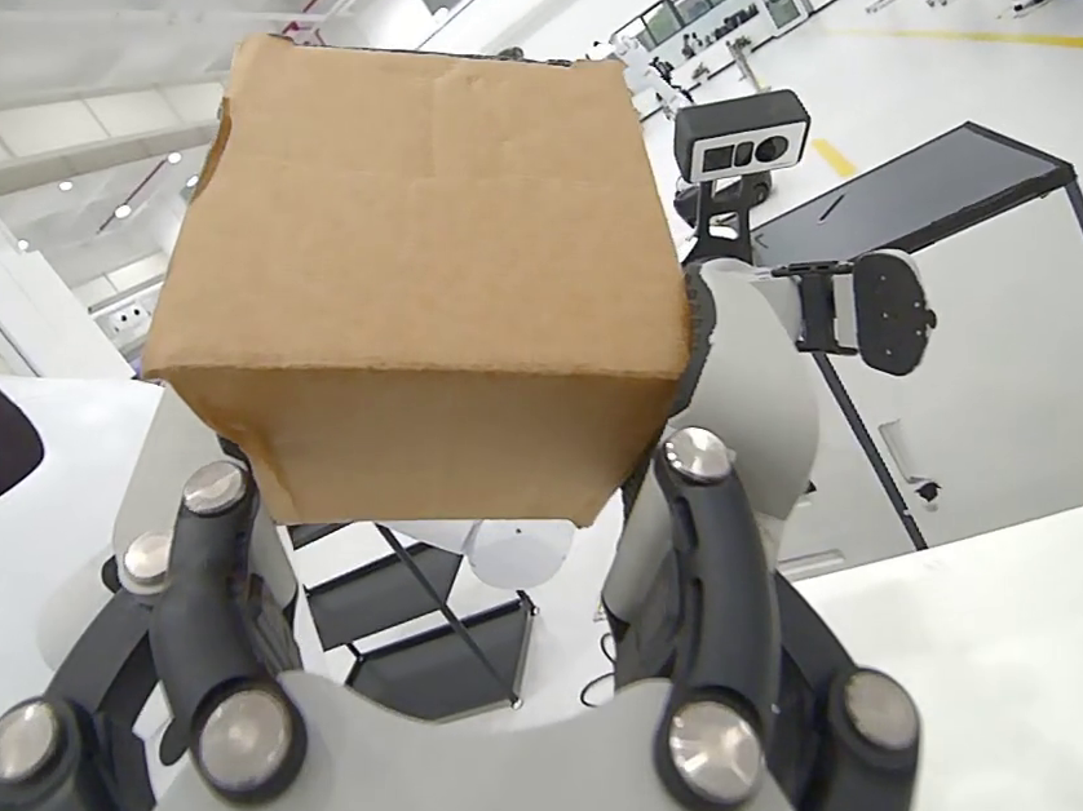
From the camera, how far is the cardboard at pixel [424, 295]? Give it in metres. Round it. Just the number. 0.09
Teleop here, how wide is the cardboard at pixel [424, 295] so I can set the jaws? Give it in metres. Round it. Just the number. 0.08
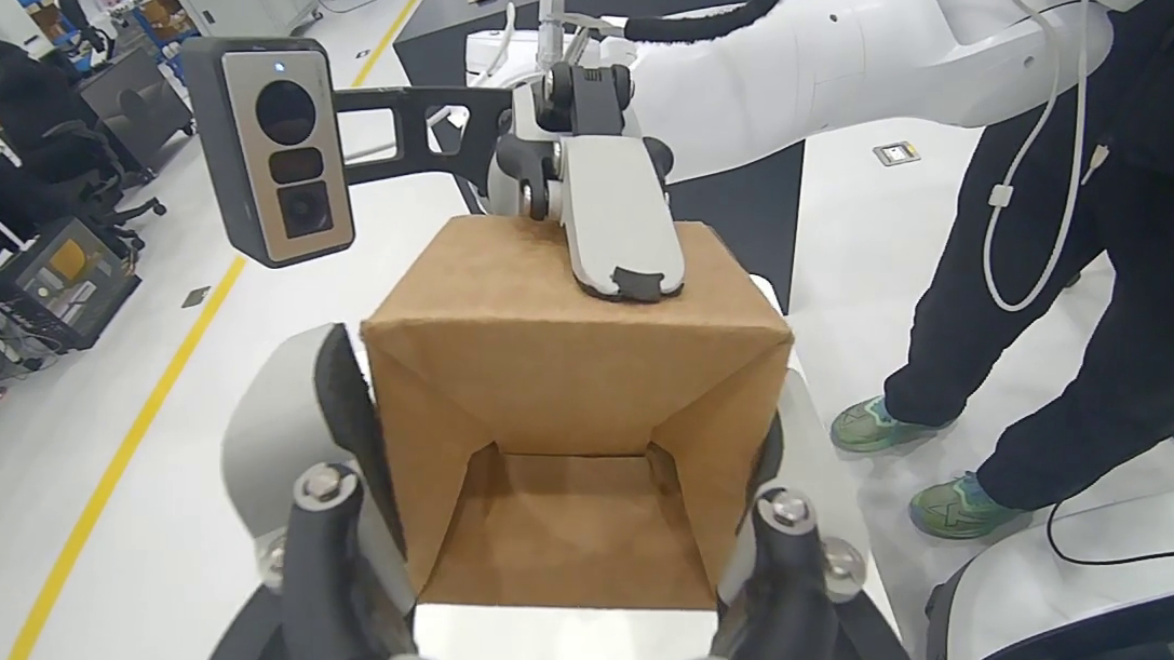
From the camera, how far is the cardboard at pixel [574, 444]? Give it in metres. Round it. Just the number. 0.12
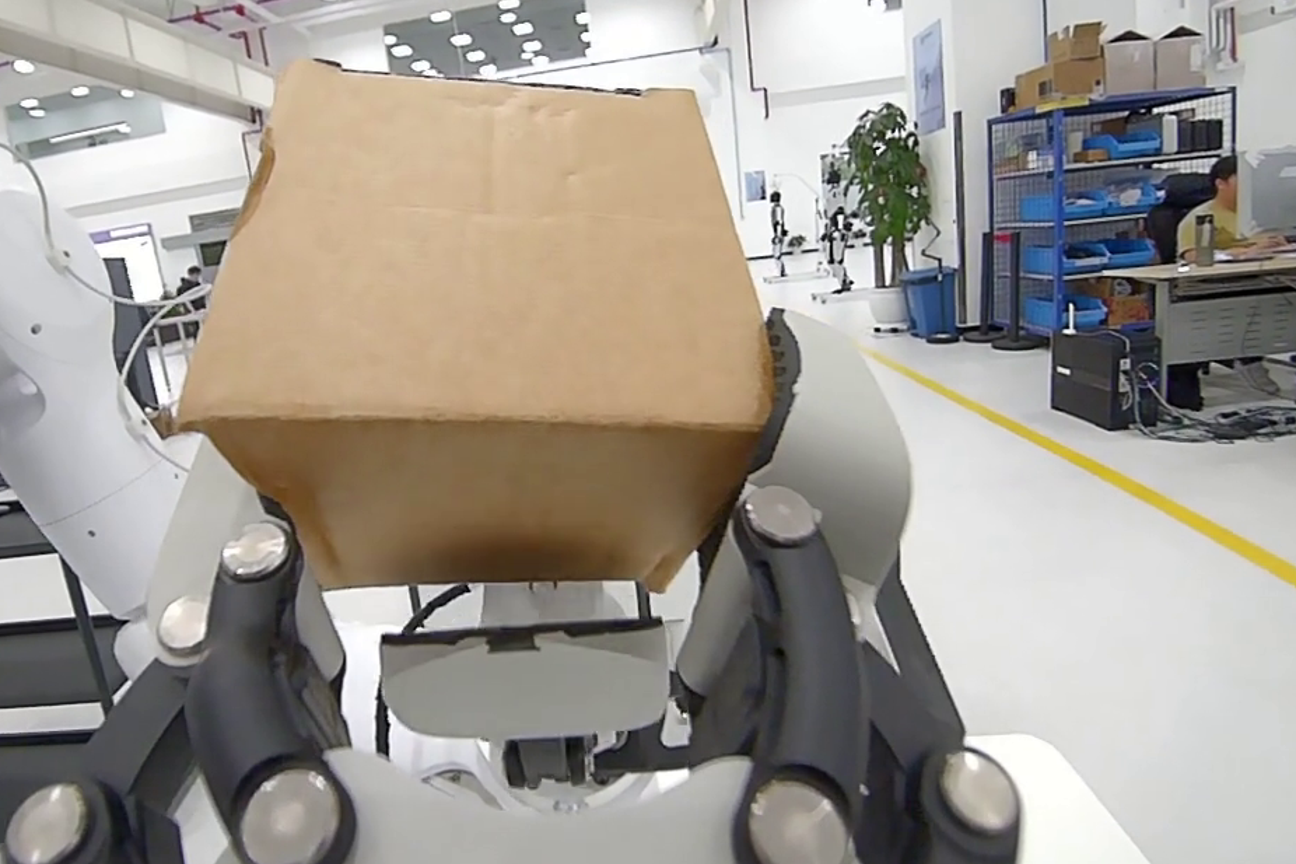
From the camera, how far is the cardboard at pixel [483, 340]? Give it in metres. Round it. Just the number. 0.09
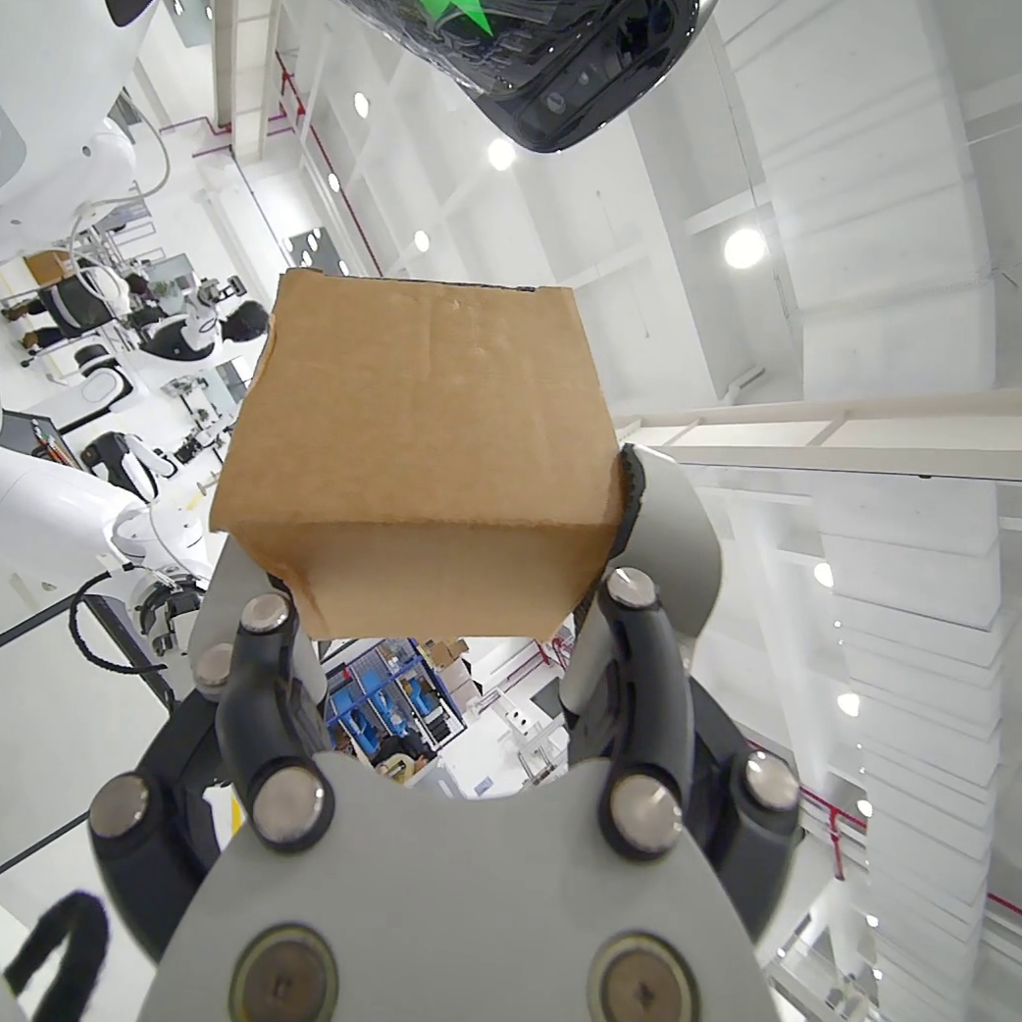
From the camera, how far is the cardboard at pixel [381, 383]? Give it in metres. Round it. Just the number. 0.11
